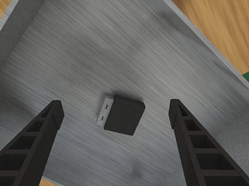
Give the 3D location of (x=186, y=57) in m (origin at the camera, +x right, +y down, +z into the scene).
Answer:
(0.060, -0.034, 0.198)

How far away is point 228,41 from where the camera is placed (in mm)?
198

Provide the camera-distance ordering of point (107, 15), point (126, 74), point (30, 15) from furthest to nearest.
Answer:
point (126, 74) > point (107, 15) > point (30, 15)

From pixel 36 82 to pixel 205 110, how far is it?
0.595ft

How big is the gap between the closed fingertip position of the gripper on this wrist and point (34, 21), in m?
0.100

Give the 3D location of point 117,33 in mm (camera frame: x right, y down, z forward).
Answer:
(-6, -54, 182)

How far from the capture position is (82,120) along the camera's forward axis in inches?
8.60

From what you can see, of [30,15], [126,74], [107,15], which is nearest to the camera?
[30,15]

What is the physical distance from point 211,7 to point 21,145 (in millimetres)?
189

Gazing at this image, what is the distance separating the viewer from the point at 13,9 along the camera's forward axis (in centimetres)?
11.1

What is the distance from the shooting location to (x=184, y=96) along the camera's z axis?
217mm

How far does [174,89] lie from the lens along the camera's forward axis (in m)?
0.212

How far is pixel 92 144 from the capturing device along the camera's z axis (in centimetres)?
23.4

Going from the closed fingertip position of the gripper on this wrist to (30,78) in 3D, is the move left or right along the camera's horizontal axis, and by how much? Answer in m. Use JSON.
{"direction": "left", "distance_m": 0.082}

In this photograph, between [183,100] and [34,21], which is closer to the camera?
[34,21]

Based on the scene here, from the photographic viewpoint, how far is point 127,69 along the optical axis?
0.197 metres

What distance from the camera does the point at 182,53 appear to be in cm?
19.6

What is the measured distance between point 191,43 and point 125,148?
0.457 ft

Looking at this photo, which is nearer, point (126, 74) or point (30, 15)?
point (30, 15)

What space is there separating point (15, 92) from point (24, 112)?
0.075 ft

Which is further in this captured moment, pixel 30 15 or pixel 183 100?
pixel 183 100

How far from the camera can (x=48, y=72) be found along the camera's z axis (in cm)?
19.1

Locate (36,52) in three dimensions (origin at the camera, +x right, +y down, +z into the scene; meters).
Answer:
(-0.079, -0.036, 0.182)

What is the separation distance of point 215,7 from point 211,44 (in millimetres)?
75

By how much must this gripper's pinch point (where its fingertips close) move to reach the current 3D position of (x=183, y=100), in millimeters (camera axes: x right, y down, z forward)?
(71, -3, 61)

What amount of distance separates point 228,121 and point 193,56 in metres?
0.097
